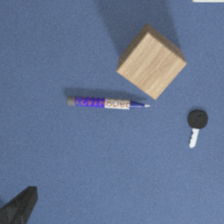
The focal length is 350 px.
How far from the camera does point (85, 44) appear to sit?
0.37 metres

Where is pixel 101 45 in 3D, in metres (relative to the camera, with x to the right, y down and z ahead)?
(-0.011, -0.071, 0.372)

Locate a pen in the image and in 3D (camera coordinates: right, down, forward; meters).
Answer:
(103,102), at (-0.010, -0.011, 0.389)

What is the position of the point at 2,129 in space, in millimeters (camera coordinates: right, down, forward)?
(-127, 20, 424)

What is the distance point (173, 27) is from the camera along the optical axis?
0.36 meters

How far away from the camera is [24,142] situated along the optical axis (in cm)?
43.0

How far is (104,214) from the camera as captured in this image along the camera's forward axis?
1.538ft

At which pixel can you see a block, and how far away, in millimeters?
(150, 61), 326 millimeters

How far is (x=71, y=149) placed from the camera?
0.43 metres

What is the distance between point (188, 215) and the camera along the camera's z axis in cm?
46.1

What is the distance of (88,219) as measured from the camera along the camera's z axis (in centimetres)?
47.3

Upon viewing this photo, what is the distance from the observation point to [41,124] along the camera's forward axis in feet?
1.37

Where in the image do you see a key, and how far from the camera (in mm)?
(196, 124), 399 mm
